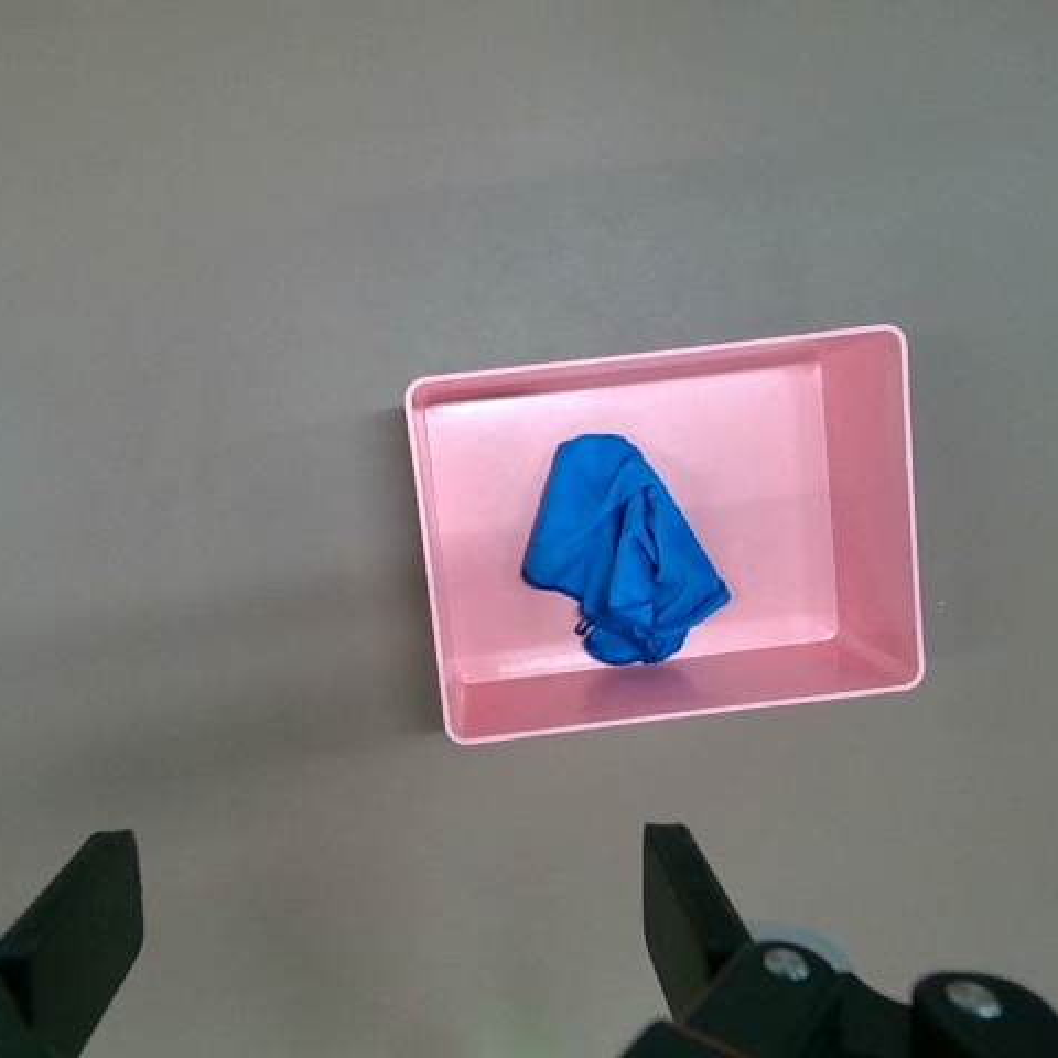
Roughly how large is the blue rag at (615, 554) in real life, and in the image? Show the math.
Actual span ≈ 15.1 cm
Edge pixels: (550, 477), (684, 635)
Span in the image = √((684 - 550)² + (635 - 477)²) = 207 px
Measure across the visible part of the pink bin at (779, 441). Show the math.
Actual span ≈ 33.4 cm
Edge pixels: (427, 563), (913, 503)
Span in the image = √((913 - 427)² + (563 - 503)²) = 490 px
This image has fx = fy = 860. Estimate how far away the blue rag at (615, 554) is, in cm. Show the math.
Distance = focal length · actual span / span in the image = 860 · 15.1 / 207 = 62.7 cm
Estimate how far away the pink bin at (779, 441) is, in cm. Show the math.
Distance = focal length · actual span / span in the image = 860 · 33.4 / 490 = 58.6 cm
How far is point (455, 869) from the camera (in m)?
0.676
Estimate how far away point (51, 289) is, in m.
0.617
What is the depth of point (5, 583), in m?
0.642
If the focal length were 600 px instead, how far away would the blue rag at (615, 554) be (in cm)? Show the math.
Distance = focal length · actual span / span in the image = 600 · 15.1 / 207 = 43.8 cm
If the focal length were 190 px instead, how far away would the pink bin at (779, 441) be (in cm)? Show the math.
Distance = focal length · actual span / span in the image = 190 · 33.4 / 490 = 13.0 cm
